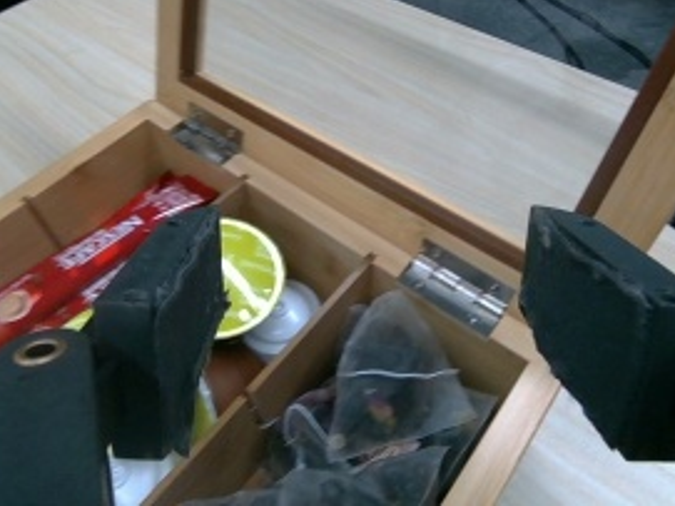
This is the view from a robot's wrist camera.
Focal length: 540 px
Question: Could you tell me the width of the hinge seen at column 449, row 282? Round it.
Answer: 2cm

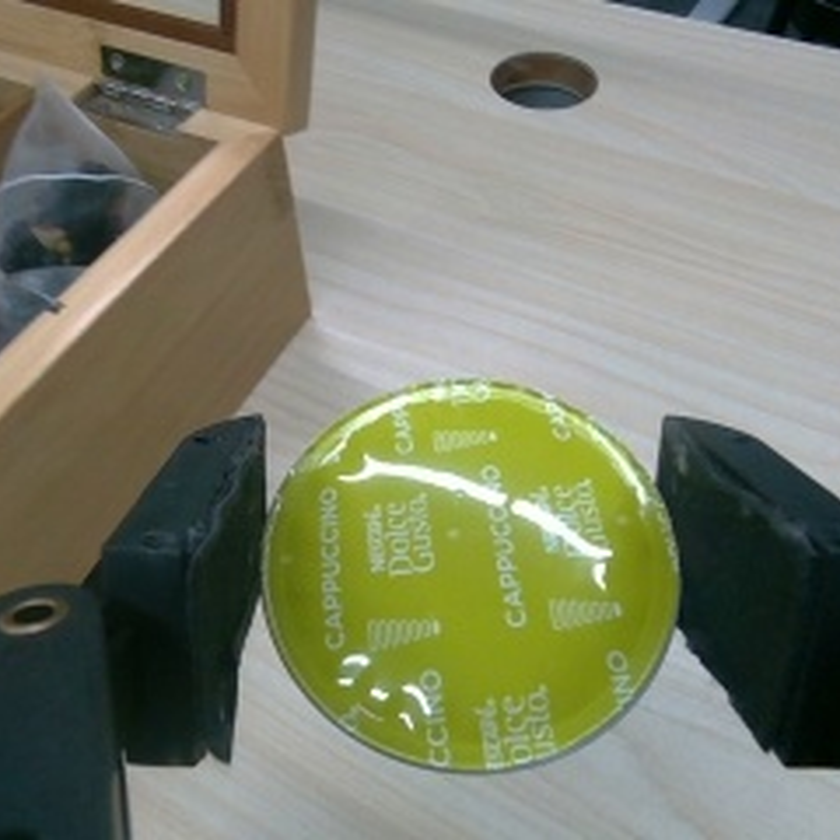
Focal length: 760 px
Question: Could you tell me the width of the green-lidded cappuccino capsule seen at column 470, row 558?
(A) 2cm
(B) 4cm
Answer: B

